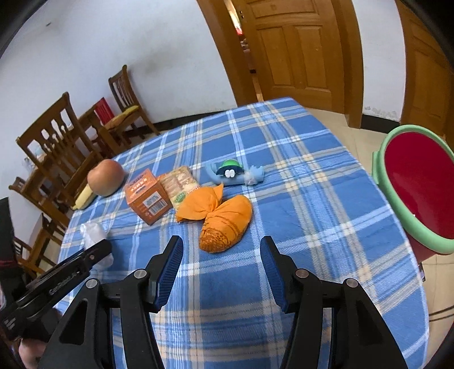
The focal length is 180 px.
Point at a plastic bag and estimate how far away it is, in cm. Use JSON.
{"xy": [93, 233], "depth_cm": 17.7}
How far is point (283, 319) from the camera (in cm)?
10.5
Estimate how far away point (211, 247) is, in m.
0.147
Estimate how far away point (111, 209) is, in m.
0.264
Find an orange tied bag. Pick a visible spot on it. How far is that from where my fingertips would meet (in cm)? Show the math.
Where the fingertips would meet: pixel (224, 242), depth: about 12.9 cm
Orange tied bag: pixel (227, 219), depth: about 15.1 cm
Forward = object depth - fingertip depth = 15.1 - 12.9 = 2.2 cm
Right of the fingertips: about 0.3 cm
Down from the fingertips: about -1.4 cm
Distance = sqrt(forward^2 + right^2 + down^2) = sqrt(2.2^2 + 0.3^2 + (-1.4)^2) = 2.6 cm
